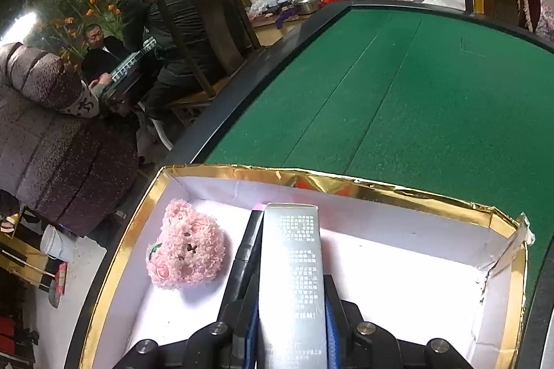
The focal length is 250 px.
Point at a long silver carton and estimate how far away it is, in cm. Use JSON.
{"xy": [291, 287], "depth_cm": 9.9}
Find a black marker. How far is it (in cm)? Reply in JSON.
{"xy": [247, 255], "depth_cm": 12.7}
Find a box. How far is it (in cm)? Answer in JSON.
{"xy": [375, 191], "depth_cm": 10.5}
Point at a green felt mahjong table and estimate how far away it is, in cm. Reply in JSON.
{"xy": [415, 79], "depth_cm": 17.8}
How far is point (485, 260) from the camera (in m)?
0.092
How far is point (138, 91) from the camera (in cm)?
101.3
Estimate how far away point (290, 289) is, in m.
0.098
